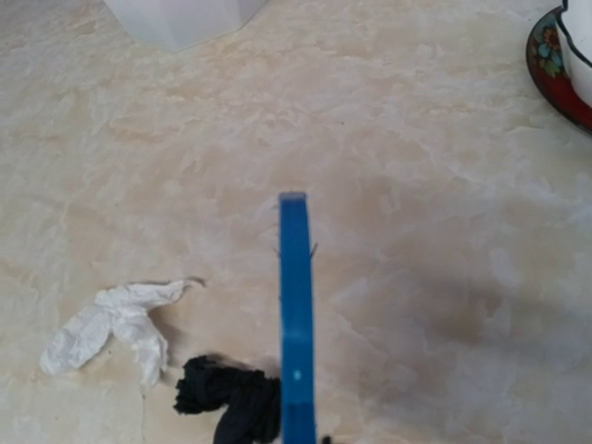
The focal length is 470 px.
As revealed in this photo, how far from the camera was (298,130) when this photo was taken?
336mm

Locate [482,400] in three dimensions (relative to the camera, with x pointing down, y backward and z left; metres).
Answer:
(0.090, -0.221, -0.097)

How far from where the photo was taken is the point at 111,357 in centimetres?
27.9

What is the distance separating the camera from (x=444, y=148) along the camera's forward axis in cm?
30.0

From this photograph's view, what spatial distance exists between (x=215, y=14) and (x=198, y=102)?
85 millimetres

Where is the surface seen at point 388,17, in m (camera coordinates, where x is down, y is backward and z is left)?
(-0.175, -0.378, -0.082)

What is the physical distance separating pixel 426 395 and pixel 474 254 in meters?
0.084

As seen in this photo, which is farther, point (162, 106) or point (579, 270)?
point (162, 106)

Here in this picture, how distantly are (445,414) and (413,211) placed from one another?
12.0cm

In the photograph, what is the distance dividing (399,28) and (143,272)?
0.277 metres

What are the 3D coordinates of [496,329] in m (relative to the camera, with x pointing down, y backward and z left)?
(0.057, -0.236, -0.109)

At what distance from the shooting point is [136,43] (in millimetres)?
444

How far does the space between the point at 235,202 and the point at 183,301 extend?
75 mm

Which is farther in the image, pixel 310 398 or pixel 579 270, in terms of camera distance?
pixel 579 270

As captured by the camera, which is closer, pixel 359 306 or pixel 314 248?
pixel 359 306

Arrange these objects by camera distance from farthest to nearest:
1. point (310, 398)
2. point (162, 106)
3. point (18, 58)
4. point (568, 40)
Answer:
point (18, 58) → point (162, 106) → point (568, 40) → point (310, 398)

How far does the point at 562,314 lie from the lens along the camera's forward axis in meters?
0.231

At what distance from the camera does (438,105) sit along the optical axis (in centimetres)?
31.9

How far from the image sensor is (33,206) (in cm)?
36.3

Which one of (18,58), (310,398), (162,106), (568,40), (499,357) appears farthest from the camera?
(18,58)

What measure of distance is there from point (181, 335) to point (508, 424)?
18.8cm

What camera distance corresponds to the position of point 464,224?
0.271 m

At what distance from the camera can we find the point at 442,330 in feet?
0.798
